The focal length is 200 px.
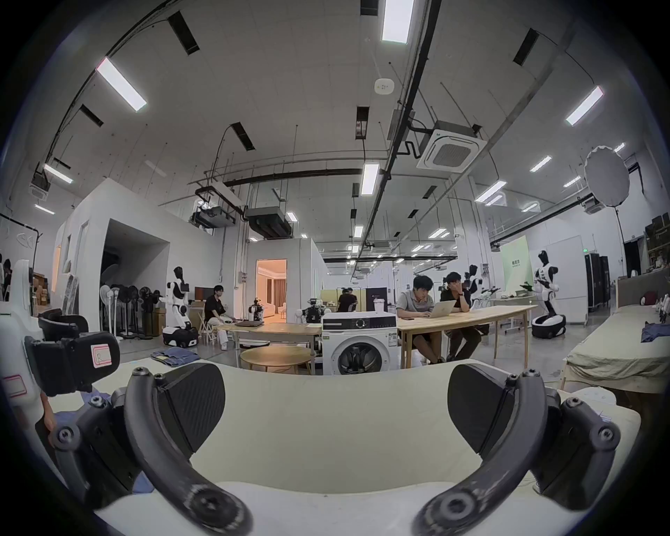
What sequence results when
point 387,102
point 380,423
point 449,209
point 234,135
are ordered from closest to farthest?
1. point 380,423
2. point 387,102
3. point 234,135
4. point 449,209

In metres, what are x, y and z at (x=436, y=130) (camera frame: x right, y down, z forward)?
(1.516, -2.061, 2.249)

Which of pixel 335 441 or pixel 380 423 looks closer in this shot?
pixel 335 441

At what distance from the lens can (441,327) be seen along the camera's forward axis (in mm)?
1429

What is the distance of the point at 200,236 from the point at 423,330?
6310 mm

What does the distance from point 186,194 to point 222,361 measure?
745.1cm

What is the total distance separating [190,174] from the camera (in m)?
5.44

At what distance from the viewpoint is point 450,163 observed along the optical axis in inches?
114.44

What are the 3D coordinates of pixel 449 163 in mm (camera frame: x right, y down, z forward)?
(2119, -1922, 2937)

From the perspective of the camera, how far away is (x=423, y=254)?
9.54 meters

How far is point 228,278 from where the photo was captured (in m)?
5.85

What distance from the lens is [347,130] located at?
4.53 m

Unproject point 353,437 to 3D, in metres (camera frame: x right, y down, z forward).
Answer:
(0.054, 0.491, 0.438)

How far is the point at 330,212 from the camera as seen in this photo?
938.6 cm

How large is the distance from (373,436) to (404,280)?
30.291 feet

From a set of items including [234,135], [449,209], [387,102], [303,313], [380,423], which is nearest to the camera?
[380,423]

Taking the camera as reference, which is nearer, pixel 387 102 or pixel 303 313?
pixel 303 313

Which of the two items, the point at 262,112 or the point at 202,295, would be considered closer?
the point at 262,112

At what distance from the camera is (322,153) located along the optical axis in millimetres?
5401

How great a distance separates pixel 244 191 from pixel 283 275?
10.763 feet

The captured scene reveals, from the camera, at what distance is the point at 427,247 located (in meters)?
9.41

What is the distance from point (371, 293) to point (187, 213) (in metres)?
8.42

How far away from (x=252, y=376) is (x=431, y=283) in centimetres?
208.1
